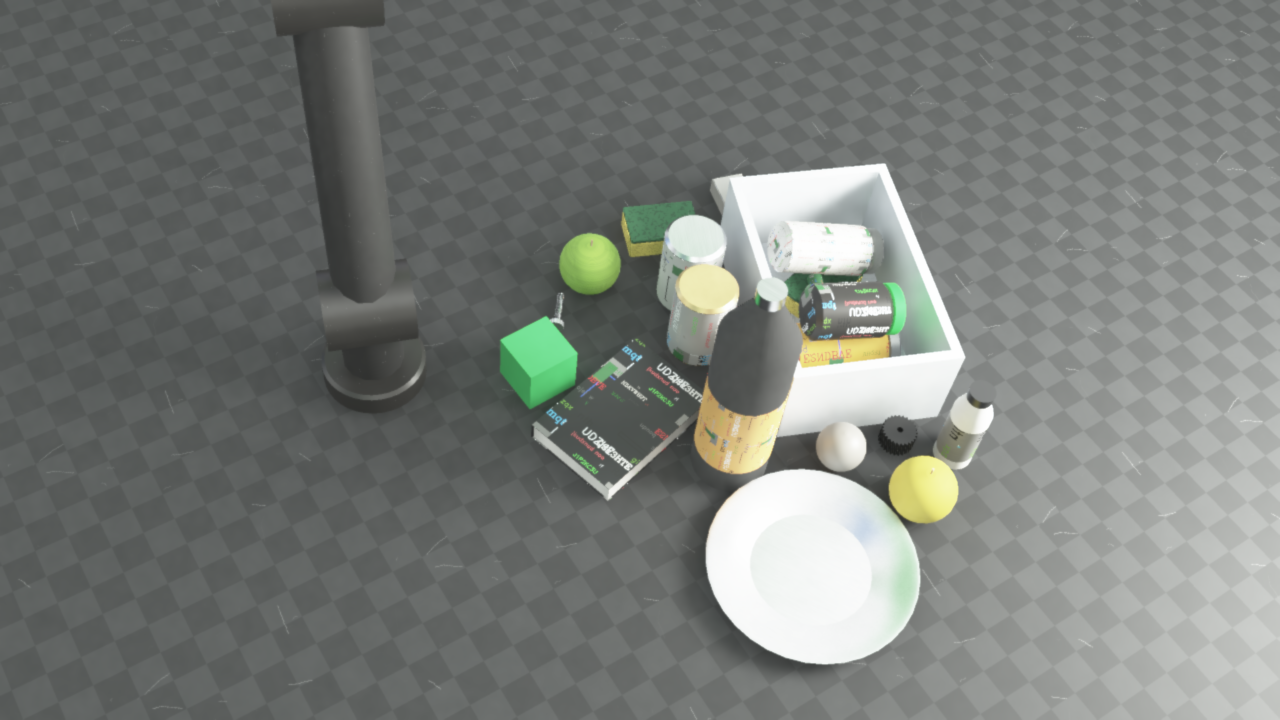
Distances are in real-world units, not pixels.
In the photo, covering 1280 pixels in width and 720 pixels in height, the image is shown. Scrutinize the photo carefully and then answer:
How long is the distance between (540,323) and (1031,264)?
26.13 inches

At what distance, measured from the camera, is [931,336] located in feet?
5.245

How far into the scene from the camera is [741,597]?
4.800ft

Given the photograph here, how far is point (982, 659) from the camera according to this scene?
1457mm

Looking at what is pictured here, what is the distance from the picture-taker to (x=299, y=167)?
178.4cm

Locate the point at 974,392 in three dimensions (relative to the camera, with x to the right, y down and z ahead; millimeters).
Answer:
(366, 36, 1504)

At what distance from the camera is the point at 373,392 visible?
1548 millimetres

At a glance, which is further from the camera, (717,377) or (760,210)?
(760,210)

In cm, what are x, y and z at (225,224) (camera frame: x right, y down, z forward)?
(-51.8, -16.9, 171.8)

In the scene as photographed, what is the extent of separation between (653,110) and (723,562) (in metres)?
0.706

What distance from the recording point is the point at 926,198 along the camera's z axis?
1847 mm

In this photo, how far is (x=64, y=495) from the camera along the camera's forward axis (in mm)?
1479

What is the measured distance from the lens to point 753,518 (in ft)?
4.998

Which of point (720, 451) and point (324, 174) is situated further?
point (720, 451)

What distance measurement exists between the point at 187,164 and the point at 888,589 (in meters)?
1.029

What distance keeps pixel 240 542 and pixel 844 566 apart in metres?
0.652

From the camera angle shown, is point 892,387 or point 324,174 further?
point 892,387
